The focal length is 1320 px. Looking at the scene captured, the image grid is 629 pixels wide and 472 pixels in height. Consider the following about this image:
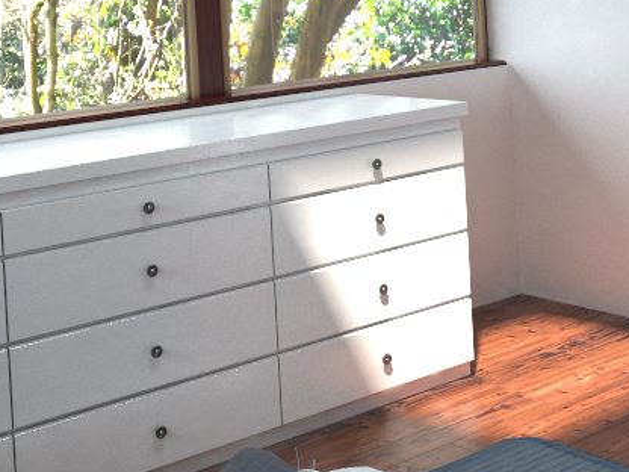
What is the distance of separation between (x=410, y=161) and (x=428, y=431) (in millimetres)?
787

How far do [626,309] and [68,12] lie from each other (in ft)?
7.40

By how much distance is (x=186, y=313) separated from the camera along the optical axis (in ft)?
12.0

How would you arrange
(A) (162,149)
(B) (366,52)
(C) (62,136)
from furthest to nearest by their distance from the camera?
(B) (366,52) → (C) (62,136) → (A) (162,149)

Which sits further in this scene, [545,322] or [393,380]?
[545,322]

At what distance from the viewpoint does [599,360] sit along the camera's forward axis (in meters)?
4.42

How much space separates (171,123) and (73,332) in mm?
878

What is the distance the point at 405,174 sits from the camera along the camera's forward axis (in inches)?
162

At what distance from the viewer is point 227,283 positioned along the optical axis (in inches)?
147

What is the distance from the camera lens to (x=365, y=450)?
3.85 meters

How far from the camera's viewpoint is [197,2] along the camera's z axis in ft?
14.3

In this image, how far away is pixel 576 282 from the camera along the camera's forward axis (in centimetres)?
505

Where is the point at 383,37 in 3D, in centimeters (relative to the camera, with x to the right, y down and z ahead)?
(25, -73, 487)

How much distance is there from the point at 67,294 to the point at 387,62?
6.11 feet

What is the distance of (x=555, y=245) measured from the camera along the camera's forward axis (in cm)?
510

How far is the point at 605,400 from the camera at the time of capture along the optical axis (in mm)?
4067

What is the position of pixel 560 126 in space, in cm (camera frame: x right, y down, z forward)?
(93, -40, 496)

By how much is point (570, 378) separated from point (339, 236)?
92 centimetres

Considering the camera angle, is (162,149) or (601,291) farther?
(601,291)

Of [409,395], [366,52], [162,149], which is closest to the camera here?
[162,149]

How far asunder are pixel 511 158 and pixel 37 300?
2329 millimetres

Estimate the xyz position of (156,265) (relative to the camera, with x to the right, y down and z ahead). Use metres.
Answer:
(-0.41, 0.07, 3.60)

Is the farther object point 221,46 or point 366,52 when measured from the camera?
point 366,52
